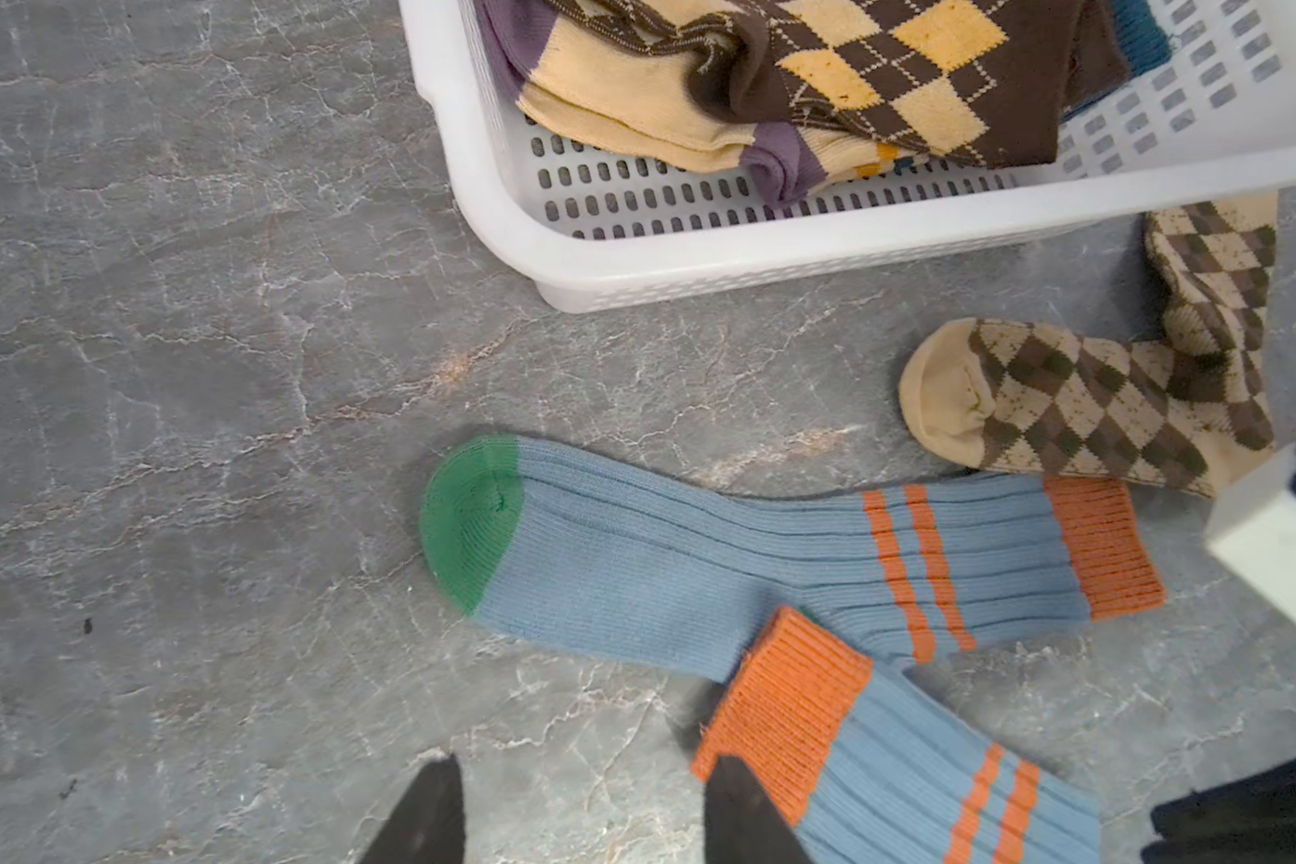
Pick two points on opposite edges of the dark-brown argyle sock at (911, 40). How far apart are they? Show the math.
True size ≈ 25.6 cm
Edge pixels: (554, 8), (1125, 60)
Apparent size = √((1125 - 554)² + (60 - 8)²) = 573 px
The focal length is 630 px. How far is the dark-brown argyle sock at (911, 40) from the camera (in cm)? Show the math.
Distance = focal length · true size / apparent size = 630 · 25.6 / 573 = 28.1 cm
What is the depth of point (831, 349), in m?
0.299
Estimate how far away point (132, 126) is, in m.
0.274
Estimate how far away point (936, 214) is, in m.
0.194
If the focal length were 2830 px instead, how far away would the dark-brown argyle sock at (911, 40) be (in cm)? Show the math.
Distance = focal length · true size / apparent size = 2830 · 25.6 / 573 = 126.4 cm
